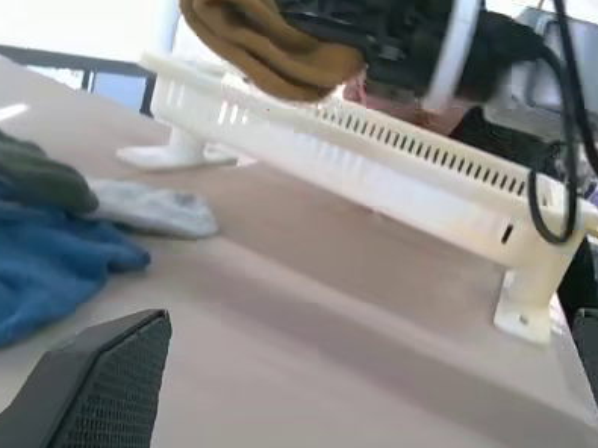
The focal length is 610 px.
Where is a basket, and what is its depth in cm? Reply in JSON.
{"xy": [420, 179], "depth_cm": 40.6}
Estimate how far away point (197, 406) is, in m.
0.252
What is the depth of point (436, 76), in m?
0.282
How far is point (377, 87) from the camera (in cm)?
30.2
